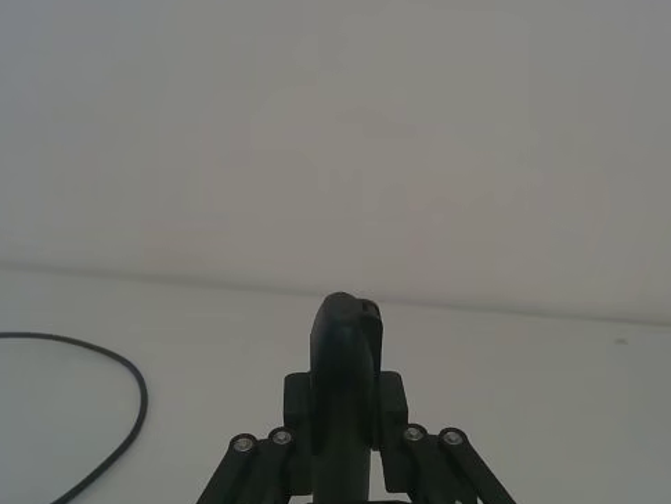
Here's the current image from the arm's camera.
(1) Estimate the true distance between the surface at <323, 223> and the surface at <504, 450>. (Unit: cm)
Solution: Close to 24.9 centimetres.
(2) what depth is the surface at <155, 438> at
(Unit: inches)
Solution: Depth: 13.4 inches.
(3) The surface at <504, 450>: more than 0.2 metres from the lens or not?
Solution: Yes
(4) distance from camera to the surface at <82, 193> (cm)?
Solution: 50.9 centimetres.
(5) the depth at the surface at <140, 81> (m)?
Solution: About 0.457 metres.
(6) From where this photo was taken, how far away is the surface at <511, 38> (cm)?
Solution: Somewhere near 40.9 centimetres.
